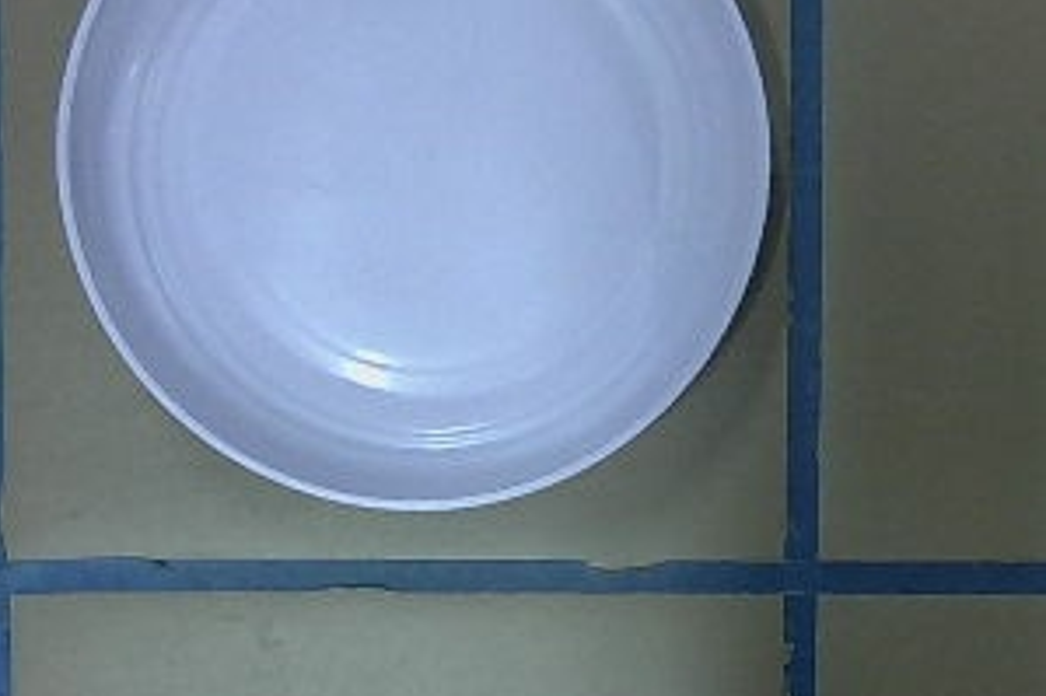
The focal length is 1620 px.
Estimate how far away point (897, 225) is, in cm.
49.0
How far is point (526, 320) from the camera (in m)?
0.48
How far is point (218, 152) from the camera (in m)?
0.48
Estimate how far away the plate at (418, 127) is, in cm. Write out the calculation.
Real span ≈ 20.2 cm
Opposite edges: (57, 153), (767, 153)
Apparent span = 767 − 57 = 710 px
Depth = focal length × real span ÷ apparent span = 1620 × 20.2 ÷ 710 = 46.1 cm
